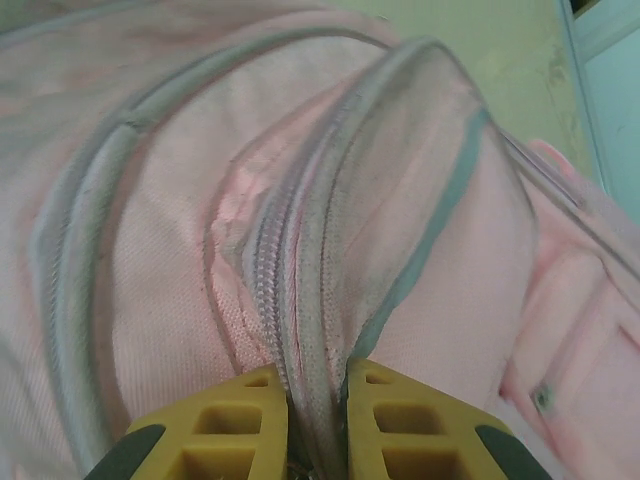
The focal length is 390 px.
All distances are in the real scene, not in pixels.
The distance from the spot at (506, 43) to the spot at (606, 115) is 174mm.
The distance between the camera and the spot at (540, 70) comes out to 378mm.
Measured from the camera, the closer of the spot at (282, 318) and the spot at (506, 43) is the spot at (282, 318).
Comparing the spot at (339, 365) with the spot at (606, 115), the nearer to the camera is the spot at (339, 365).
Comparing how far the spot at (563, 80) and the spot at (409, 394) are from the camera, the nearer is the spot at (409, 394).
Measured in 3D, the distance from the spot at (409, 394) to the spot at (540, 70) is 411mm.
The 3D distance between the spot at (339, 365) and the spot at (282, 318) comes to 15mm.
